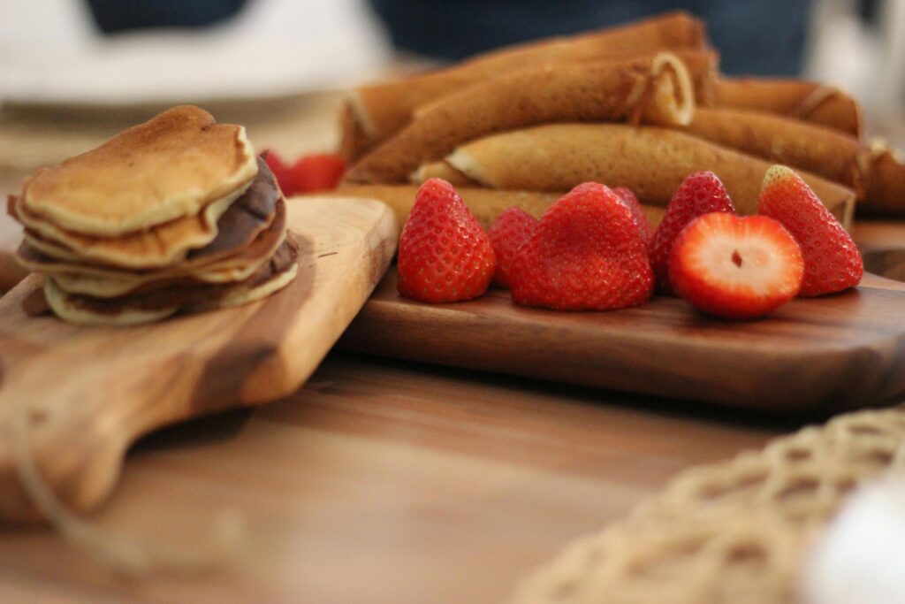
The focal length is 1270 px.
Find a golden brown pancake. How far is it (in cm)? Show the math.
Position in the image: (185, 271)
Edges: (24, 265), (278, 246)
Apparent size = √((278 - 24)² + (265 - 246)²) = 255 px
True size ≈ 6.2 cm
Depth = focal length × true size / apparent size = 1270 × 6.2 / 255 = 30.9 cm
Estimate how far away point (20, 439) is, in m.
0.27
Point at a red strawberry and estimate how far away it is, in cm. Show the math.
Position in the image: (583, 256)
Edges: (512, 285), (640, 233)
Apparent size = √((640 - 512)² + (285 - 233)²) = 138 px
True size ≈ 3.6 cm
Depth = focal length × true size / apparent size = 1270 × 3.6 / 138 = 33.1 cm
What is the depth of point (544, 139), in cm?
40.3
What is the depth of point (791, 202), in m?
0.34
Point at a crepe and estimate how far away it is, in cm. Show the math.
Position in the image: (625, 163)
Edges: (425, 166), (853, 192)
Apparent size = √((853 - 425)² + (192 - 166)²) = 429 px
True size ≈ 13.4 cm
Depth = focal length × true size / apparent size = 1270 × 13.4 / 429 = 39.7 cm
